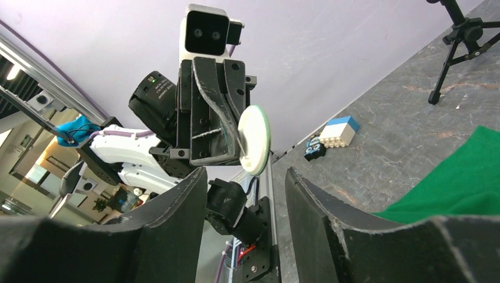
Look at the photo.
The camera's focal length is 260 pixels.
Query: Which image half, left or right, should the arm drop a lid in so it shares a side with the part of the green garment at (457,191)?
Result: Right
Query: If you had to point to where the green garment at (457,191) is, would you point left or right of centre?
Result: Right
